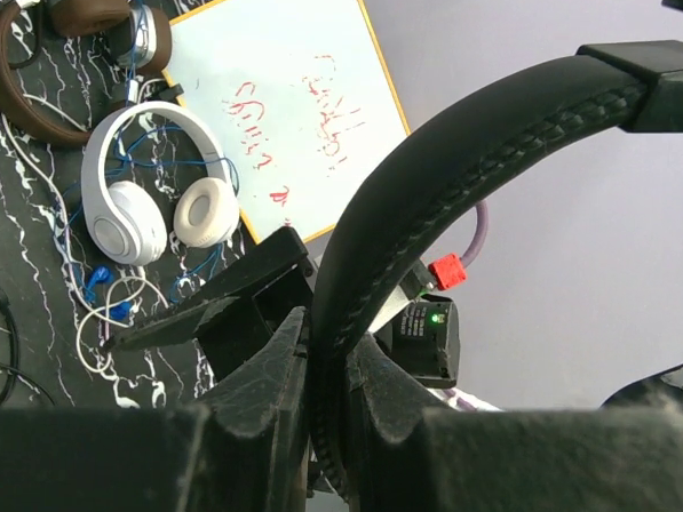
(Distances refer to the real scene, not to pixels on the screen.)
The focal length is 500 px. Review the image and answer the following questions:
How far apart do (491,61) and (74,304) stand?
62.4 centimetres

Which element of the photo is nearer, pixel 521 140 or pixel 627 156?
pixel 521 140

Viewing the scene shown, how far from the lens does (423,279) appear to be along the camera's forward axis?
0.940ft

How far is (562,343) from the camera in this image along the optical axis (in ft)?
2.476

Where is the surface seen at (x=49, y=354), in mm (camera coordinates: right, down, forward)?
(-280, 95, 466)

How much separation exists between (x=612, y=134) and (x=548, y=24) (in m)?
0.172

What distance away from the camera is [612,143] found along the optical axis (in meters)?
0.669

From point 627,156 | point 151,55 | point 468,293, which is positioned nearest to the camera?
point 151,55

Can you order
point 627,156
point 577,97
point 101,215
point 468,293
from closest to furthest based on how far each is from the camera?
1. point 577,97
2. point 101,215
3. point 627,156
4. point 468,293

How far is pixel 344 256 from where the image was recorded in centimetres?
10.2

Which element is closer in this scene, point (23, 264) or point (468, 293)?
point (23, 264)

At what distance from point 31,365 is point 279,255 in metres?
0.313

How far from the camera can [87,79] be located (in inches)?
21.70

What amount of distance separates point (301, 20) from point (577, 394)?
67.9 centimetres

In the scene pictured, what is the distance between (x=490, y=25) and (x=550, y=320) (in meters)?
0.441

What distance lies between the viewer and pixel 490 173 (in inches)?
3.47

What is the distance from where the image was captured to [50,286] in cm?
47.8

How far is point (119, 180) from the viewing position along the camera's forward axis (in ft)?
1.865

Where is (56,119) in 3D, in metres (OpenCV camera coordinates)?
(-0.299, -0.144, 0.510)

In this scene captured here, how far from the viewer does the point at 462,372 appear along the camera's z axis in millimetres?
828

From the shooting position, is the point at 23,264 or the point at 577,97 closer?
the point at 577,97

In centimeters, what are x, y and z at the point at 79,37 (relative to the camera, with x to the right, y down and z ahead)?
(-29.7, -24.8, 54.9)

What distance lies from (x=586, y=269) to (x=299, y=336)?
0.707 metres
